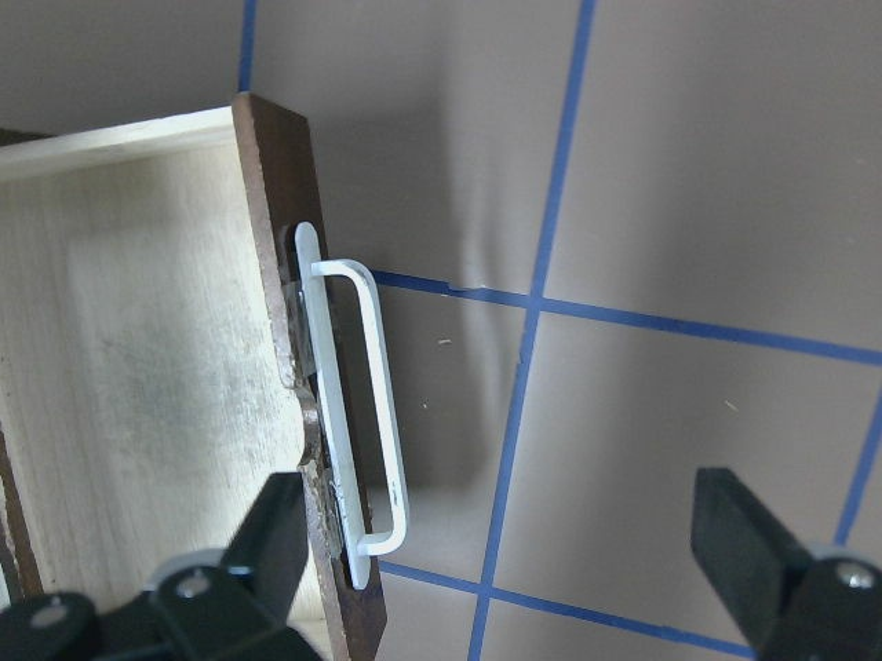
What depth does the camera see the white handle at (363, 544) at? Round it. 14 in
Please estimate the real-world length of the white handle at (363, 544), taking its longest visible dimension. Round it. 6 in
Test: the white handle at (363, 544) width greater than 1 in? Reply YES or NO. YES
